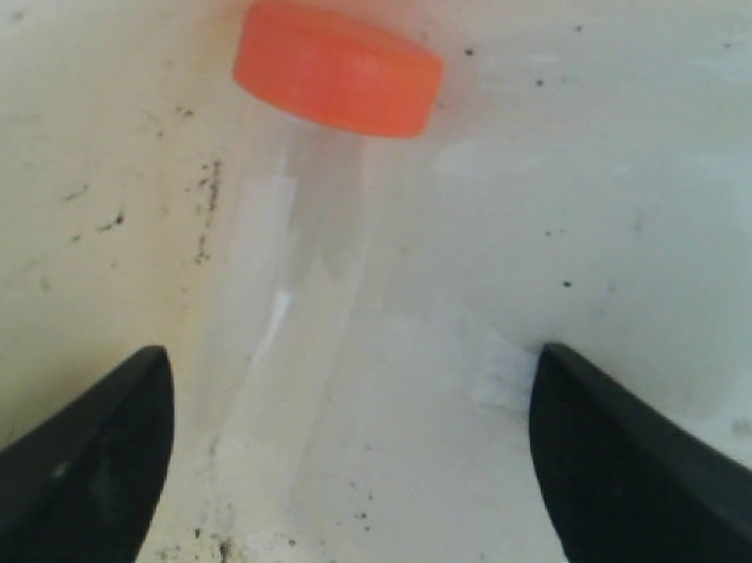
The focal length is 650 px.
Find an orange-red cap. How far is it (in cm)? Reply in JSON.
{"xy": [337, 67], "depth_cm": 9.7}
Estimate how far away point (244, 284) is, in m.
0.138
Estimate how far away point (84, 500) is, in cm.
8.4
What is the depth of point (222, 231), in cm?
13.7
